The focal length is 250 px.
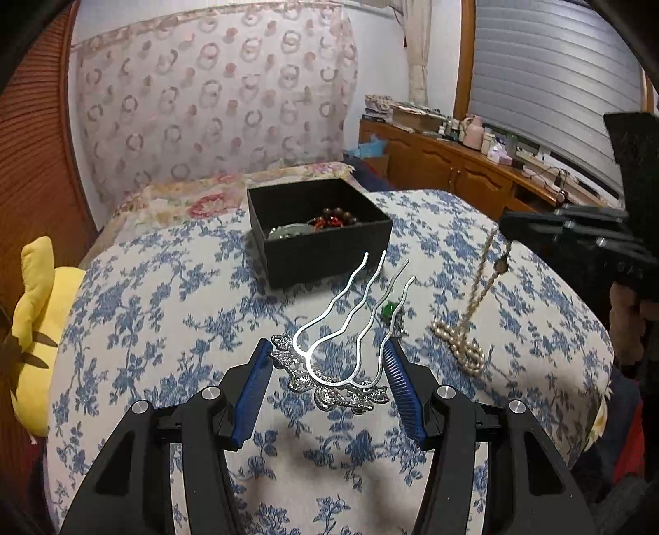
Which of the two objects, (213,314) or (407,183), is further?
(407,183)

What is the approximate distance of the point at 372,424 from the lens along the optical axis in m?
0.150

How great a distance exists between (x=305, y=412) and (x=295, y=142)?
7.045 feet

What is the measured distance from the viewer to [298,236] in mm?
211

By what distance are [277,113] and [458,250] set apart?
1.957m

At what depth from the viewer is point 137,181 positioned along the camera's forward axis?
146.9 cm

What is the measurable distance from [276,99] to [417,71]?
3.939 ft

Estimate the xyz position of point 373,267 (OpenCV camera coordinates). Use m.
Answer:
(0.048, -0.013, 0.275)

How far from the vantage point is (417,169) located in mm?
1587

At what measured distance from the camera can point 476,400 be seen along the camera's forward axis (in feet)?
0.523

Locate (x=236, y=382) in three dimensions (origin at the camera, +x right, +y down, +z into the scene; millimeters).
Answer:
(-34, 38, 84)

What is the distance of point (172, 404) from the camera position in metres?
0.144

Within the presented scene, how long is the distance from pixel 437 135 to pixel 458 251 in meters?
1.631

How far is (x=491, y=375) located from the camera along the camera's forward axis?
17.6 centimetres

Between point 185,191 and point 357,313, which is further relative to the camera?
point 185,191

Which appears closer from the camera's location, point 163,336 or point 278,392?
point 278,392

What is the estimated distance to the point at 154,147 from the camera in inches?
54.53

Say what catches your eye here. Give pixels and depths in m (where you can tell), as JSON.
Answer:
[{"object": "bed", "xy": [165, 288], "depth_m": 0.231}, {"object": "black box", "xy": [325, 247], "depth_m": 0.230}, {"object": "yellow plush toy", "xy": [37, 313]}, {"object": "pearl necklace", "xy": [462, 339]}]
